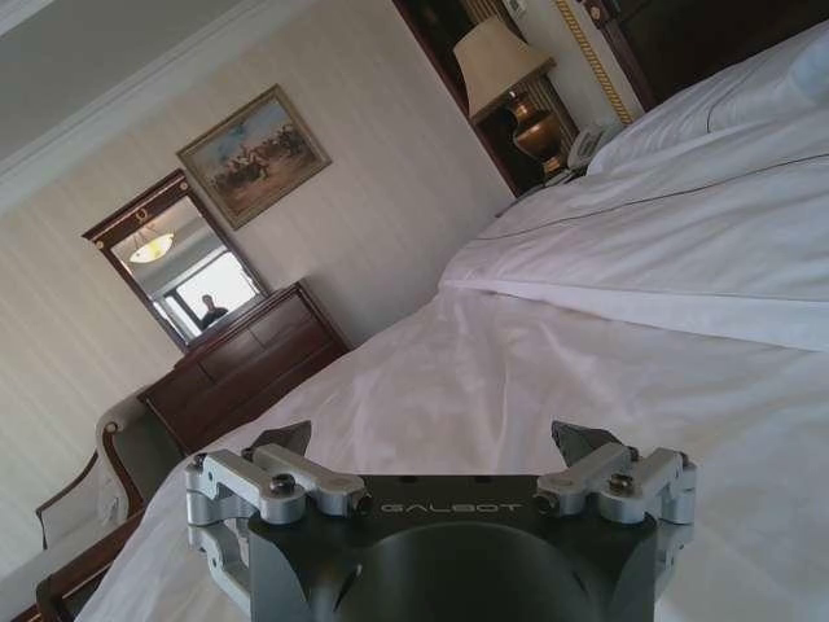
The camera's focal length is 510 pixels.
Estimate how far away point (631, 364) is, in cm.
54.7
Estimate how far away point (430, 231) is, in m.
3.565
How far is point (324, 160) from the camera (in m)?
3.408
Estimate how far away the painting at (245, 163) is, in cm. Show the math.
Real span ≈ 77.8 cm
Endpoints: (206, 191), (303, 123)
Span in the image = √((303 - 206)² + (191 - 123)²) = 118 px
Distance from the camera = focal length × real span / span in the image = 510 × 77.8 / 118 = 336.3 cm
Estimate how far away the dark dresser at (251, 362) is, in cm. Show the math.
Real span ≈ 113.2 cm
Endpoints: (166, 425), (321, 312)
Span in the image = √((321 - 166)² + (425 - 312)²) = 192 px
Distance from the camera = focal length × real span / span in the image = 510 × 113.2 / 192 = 300.7 cm
